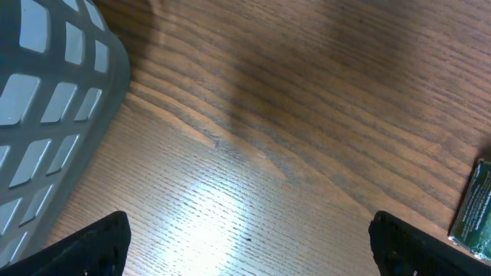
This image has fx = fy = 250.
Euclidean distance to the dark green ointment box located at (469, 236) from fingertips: 176 mm
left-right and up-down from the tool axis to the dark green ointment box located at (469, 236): right: 155 mm, then down: 64 mm
